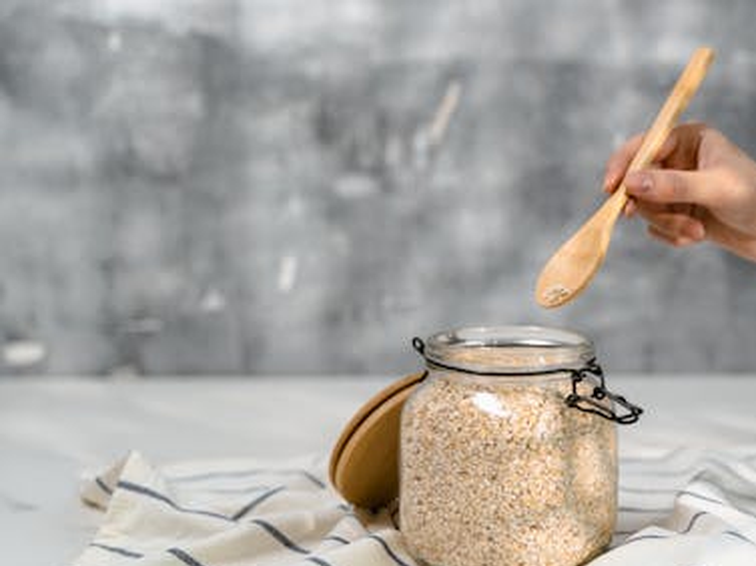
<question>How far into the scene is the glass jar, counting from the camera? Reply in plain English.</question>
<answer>I'd say 39.9 in.</answer>
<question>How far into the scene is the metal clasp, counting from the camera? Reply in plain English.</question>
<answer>I'd say 41.4 in.</answer>
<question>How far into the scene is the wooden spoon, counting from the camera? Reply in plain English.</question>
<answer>I'd say 42.9 in.</answer>
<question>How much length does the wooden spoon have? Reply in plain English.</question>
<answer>close to 7.3 in</answer>
